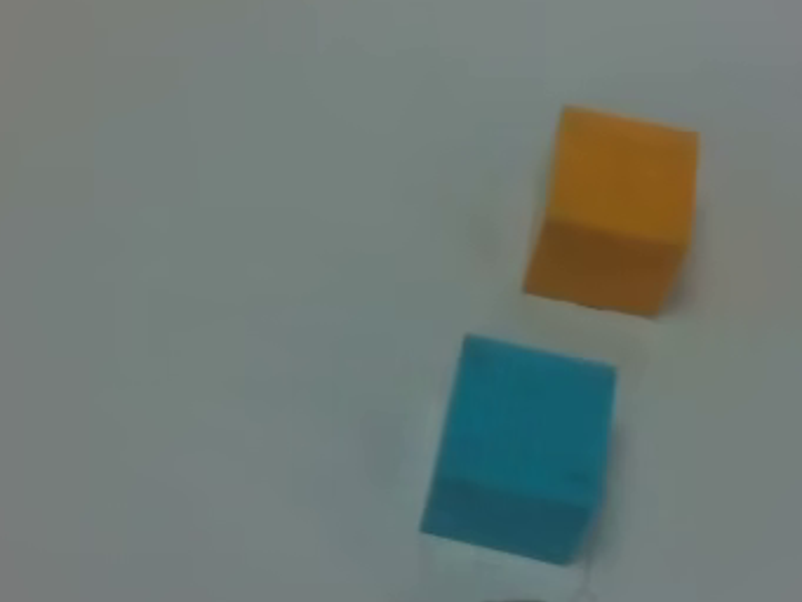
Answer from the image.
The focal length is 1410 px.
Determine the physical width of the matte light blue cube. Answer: 41 millimetres.
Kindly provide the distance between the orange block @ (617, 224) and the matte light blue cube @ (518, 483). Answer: 82 millimetres.
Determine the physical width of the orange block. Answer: 40 millimetres.
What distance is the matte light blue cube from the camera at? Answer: 343 millimetres.
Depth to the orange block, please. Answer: 383 millimetres.
